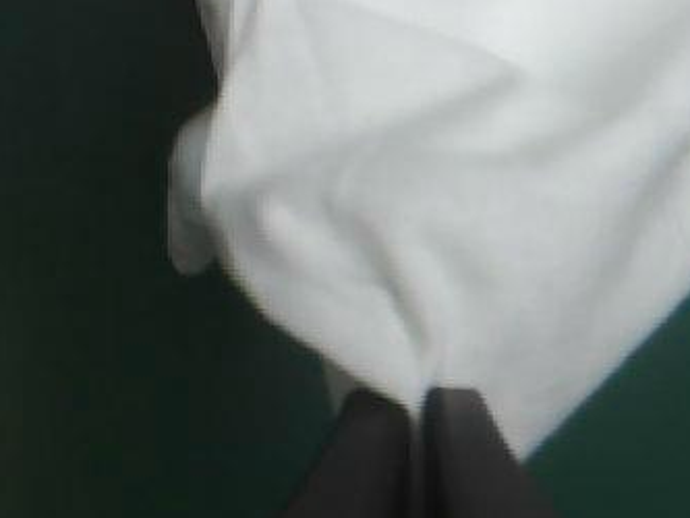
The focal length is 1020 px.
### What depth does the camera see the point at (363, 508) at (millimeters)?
91mm

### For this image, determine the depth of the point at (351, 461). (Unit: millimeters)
99mm

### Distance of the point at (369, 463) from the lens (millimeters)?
98mm

